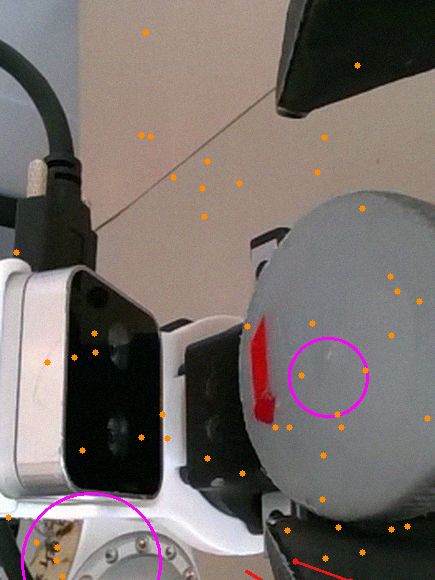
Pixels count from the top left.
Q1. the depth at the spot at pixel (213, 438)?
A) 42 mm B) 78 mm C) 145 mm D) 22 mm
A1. C) 145 mm

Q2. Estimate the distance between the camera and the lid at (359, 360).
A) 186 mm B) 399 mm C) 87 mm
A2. C) 87 mm

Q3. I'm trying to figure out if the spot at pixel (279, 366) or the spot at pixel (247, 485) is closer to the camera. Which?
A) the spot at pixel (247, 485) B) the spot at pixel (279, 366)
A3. B) the spot at pixel (279, 366)

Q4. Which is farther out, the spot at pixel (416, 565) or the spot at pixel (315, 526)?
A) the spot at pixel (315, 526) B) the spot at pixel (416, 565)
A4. A) the spot at pixel (315, 526)

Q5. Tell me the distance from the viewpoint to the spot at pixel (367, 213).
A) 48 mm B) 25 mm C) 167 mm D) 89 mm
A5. D) 89 mm

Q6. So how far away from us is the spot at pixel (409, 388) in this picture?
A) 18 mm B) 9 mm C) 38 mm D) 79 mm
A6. D) 79 mm

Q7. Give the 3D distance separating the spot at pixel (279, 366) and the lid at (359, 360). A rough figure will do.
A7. 19 mm

